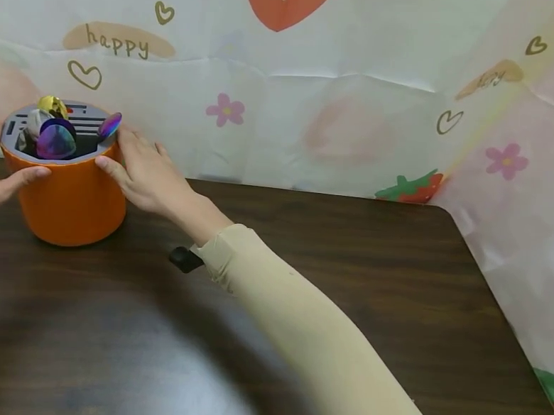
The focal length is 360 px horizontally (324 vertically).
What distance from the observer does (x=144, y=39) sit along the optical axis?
0.481 m

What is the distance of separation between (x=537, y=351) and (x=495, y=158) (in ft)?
1.160

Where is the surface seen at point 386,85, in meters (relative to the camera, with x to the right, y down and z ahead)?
(0.165, -0.209, 0.589)

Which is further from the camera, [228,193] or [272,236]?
[228,193]

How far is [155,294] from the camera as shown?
562mm

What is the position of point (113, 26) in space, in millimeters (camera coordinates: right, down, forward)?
(-225, -278, 468)

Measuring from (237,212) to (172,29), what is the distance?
36.8 cm

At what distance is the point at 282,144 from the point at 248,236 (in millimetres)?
316

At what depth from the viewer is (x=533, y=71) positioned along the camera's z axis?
640mm

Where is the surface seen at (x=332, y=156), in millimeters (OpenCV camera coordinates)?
(100, -106, 705)

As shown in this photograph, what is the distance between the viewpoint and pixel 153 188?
0.418 metres

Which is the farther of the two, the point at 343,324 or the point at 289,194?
the point at 289,194

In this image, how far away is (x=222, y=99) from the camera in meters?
0.612

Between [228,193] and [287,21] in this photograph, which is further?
[228,193]

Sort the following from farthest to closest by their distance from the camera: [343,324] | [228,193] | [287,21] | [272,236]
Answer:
1. [228,193]
2. [272,236]
3. [287,21]
4. [343,324]

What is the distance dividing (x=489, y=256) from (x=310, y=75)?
48.1 centimetres

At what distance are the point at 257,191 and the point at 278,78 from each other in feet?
0.883

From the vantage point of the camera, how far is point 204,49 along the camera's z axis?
0.529 meters

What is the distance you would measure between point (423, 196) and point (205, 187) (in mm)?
455

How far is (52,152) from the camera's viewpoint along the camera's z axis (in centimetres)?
41.2

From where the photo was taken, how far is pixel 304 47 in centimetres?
53.3

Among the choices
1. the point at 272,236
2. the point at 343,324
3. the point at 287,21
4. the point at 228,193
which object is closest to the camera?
the point at 343,324

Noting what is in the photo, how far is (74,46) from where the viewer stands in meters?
0.487
